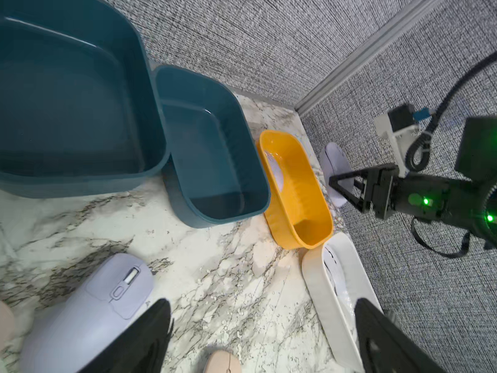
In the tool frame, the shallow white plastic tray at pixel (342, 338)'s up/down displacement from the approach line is 31 cm down.
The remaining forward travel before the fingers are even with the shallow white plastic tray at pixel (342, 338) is 16 cm.
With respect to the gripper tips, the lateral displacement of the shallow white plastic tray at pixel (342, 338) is 15 cm to the right.
